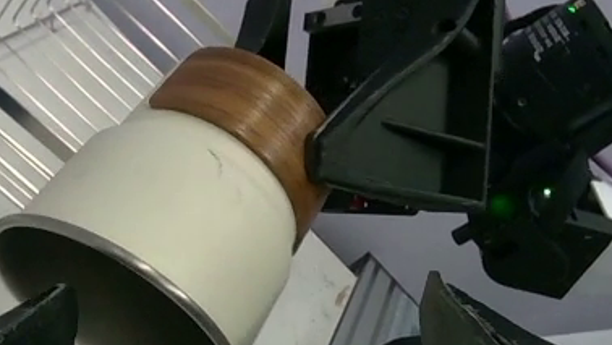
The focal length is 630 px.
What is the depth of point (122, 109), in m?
0.650
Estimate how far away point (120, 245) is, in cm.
14.0
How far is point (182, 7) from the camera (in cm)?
74.5
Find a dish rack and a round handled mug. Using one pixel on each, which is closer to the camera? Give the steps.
Dish rack: at (18, 38), depth ≈ 60.4 cm
Round handled mug: at (172, 221), depth ≈ 14.8 cm
Compare the depths: 14.8 < 60.4
Closer: round handled mug
